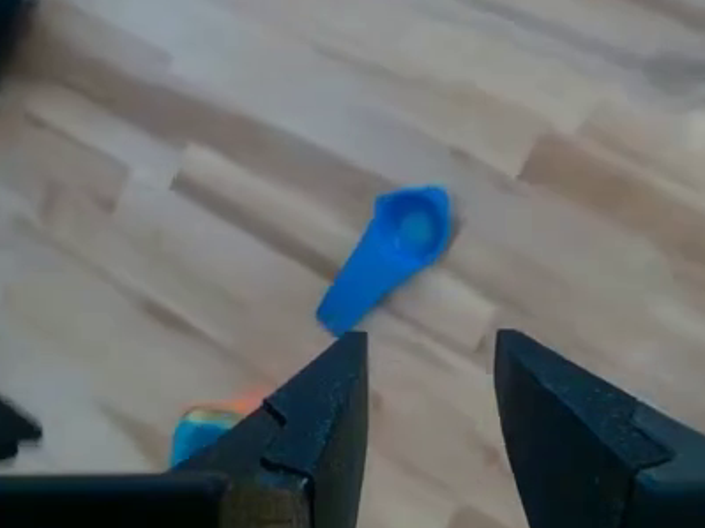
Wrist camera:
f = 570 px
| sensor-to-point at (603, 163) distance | 0.378 m |
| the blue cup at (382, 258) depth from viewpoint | 0.405 m |
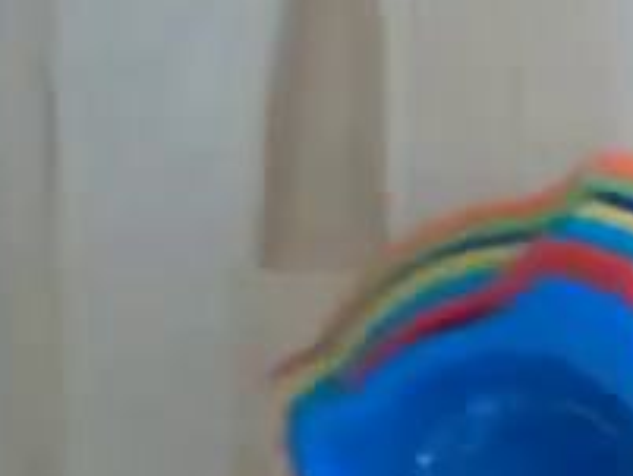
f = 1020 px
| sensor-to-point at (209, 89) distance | 0.245 m |
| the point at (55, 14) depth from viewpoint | 0.265 m |
